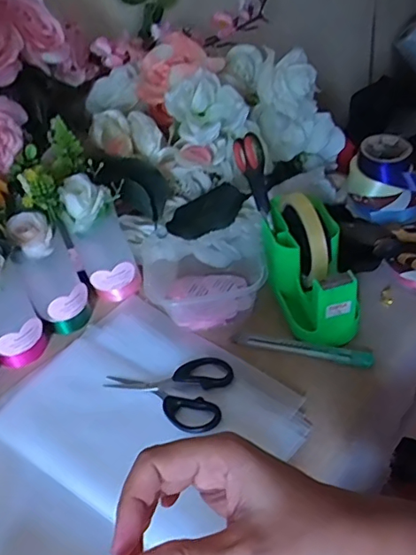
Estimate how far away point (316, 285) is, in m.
0.47
